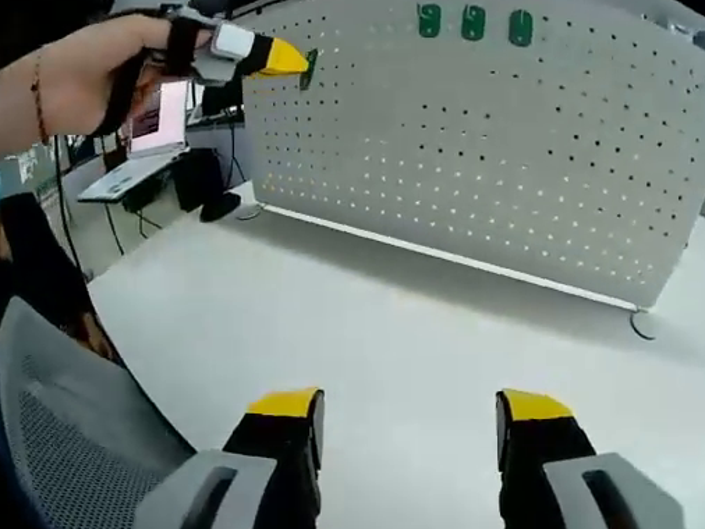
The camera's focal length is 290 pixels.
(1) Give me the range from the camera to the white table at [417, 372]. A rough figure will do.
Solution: 26 cm or so.
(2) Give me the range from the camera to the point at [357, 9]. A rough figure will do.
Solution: 27 cm or so.
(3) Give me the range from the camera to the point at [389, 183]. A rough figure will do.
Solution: 39 cm or so.
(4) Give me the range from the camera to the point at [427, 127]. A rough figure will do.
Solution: 32 cm or so.
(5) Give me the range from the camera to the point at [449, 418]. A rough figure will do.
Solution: 21 cm or so.
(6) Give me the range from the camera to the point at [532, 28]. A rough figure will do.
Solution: 19 cm or so.
